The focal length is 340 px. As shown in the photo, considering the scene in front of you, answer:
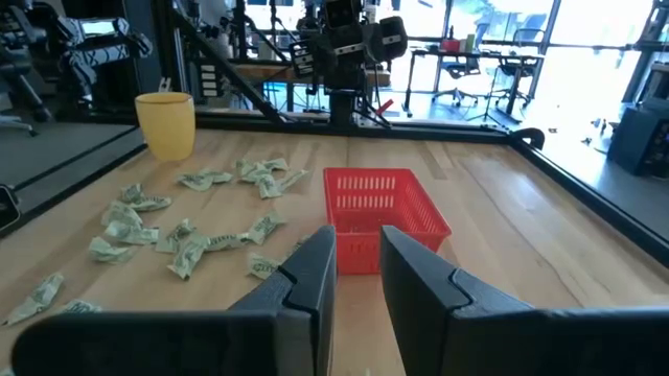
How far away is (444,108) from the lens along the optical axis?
3.628 meters

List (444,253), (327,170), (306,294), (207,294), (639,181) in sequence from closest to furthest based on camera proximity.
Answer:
(306,294) → (207,294) → (444,253) → (327,170) → (639,181)

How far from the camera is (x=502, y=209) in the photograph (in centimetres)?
46.5

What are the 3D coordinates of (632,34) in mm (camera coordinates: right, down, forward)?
(2910, -1476, 3274)

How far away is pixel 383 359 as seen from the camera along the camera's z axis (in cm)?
24.8

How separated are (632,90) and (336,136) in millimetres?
3923

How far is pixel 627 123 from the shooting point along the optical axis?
286.9 centimetres

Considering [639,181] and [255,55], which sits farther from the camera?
[639,181]

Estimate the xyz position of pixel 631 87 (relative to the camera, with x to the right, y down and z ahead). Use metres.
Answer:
(2.889, -0.966, 3.256)

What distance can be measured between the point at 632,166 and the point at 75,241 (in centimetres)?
364.5

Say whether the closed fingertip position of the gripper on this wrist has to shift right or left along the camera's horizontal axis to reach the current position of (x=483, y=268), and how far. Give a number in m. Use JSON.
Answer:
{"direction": "right", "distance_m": 0.144}

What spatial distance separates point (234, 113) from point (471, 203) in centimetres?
55.6

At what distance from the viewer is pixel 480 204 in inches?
18.72

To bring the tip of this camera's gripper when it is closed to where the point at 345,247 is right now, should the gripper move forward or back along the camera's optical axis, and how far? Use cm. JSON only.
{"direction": "forward", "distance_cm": 20.0}

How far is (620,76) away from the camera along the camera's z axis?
10.873ft

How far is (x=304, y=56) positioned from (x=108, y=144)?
1.369ft

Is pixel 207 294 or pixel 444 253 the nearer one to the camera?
pixel 207 294

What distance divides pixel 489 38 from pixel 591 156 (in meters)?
1.517

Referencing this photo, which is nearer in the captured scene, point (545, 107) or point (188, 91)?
point (188, 91)

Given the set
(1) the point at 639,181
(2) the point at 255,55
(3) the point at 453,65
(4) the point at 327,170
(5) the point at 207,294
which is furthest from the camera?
(3) the point at 453,65

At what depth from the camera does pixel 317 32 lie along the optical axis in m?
0.541

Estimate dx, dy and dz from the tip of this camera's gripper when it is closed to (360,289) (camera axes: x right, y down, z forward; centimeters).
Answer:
(1.5, 7.6, 20.5)

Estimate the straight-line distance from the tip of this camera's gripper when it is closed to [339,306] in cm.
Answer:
20.3

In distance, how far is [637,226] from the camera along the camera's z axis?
15.87 inches

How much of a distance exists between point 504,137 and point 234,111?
0.601 m

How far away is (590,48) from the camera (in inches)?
132.91

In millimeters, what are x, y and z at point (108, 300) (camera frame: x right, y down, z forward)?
(-192, 97, 288)
